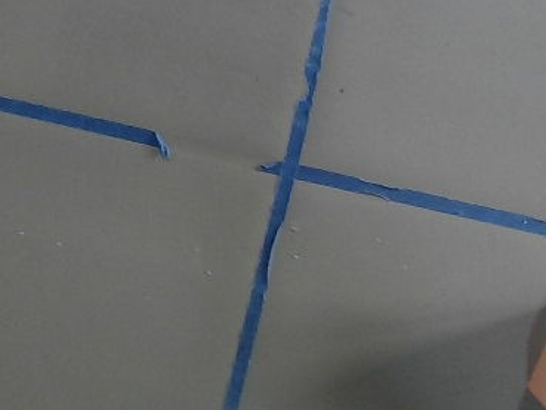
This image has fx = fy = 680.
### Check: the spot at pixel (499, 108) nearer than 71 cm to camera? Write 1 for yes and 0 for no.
1

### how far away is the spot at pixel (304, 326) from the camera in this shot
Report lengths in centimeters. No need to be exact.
approximately 44 cm

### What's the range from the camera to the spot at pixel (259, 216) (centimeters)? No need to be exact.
approximately 44 cm

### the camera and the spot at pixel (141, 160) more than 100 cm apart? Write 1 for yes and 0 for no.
0

